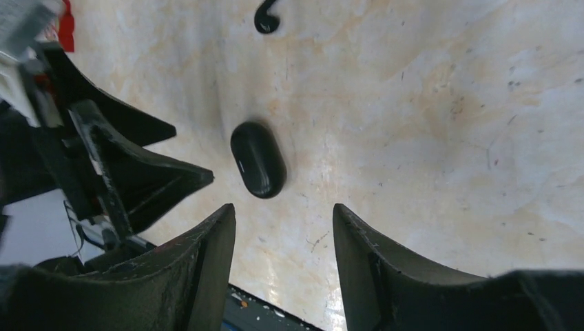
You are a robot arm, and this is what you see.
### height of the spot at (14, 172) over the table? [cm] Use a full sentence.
Measured up from the table, the spot at (14, 172) is at 15.5 centimetres.

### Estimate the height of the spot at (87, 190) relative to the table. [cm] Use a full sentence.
Relative to the table, the height of the spot at (87, 190) is 12.4 centimetres.

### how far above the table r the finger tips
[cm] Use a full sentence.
To bring its tips level with the table, the hand must descend 8.4 centimetres.

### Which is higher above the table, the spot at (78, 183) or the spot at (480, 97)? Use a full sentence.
The one that's higher is the spot at (78, 183).

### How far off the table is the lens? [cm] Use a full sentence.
The lens's height over the table is 19.0 centimetres.

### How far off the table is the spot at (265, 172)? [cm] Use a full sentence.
Measured up from the table, the spot at (265, 172) is at 2.0 centimetres.

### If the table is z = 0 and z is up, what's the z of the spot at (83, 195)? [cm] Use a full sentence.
The spot at (83, 195) is 12.7 centimetres above the table.

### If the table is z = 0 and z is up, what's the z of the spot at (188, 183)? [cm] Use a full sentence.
Relative to the table, the height of the spot at (188, 183) is 6.1 centimetres.

